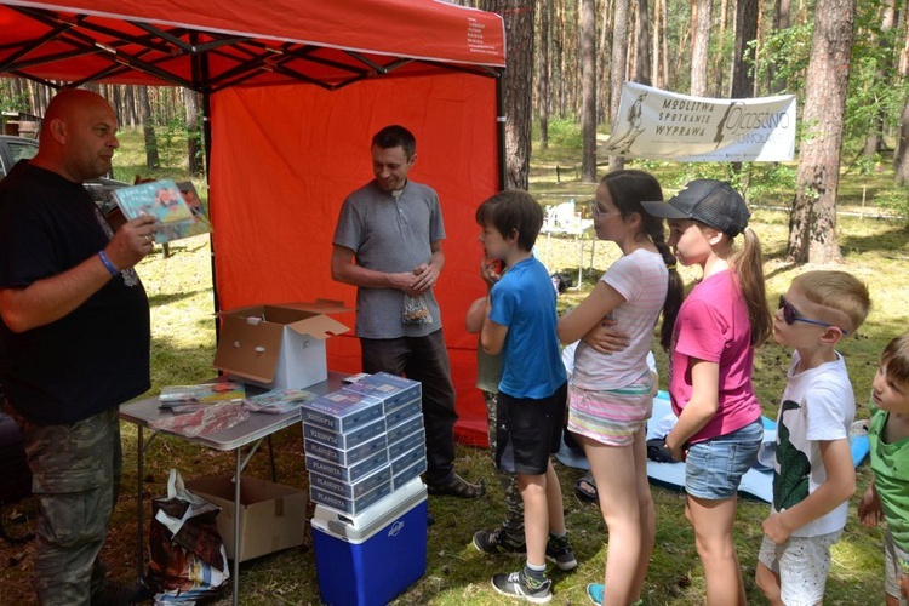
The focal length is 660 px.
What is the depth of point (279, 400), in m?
2.69
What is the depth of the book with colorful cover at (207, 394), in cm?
273.4
